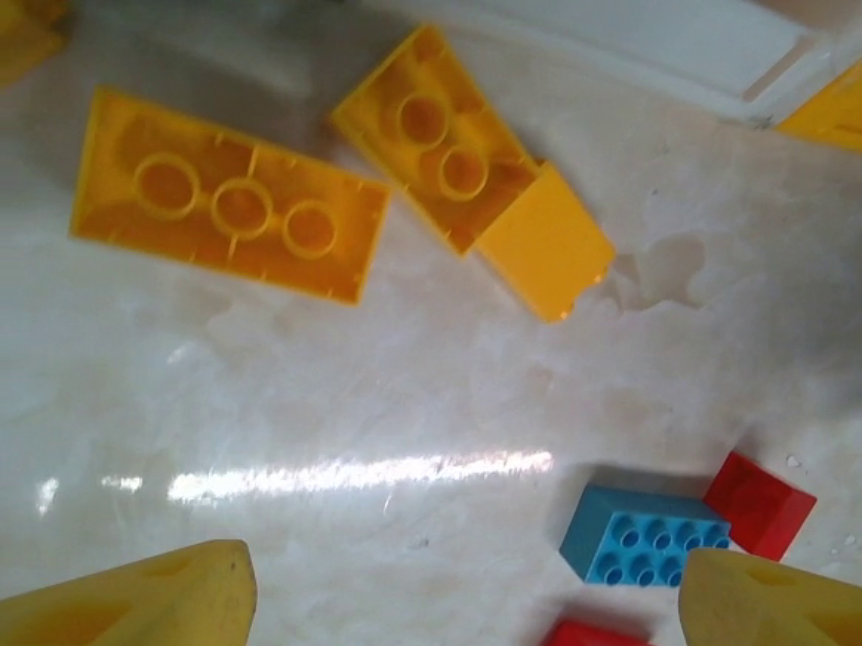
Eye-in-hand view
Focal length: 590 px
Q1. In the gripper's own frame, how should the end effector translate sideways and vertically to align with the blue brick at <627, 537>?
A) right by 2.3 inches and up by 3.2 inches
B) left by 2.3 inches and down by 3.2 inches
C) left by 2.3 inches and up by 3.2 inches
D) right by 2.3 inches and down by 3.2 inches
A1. D

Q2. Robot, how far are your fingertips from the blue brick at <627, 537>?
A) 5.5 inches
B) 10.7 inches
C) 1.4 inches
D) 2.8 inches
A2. A

